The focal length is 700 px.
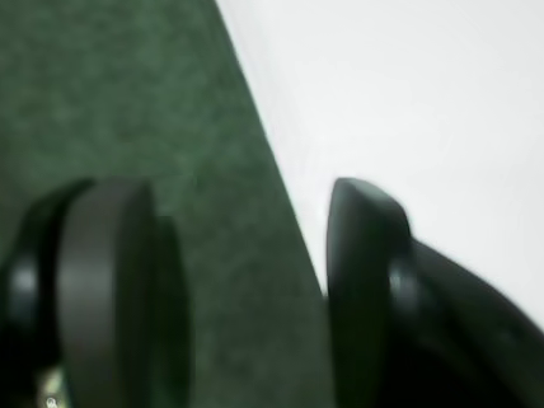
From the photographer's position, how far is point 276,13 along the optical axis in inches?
5.49

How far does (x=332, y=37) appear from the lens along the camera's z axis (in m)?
0.137

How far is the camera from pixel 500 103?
0.427 feet

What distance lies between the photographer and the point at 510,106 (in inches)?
5.10
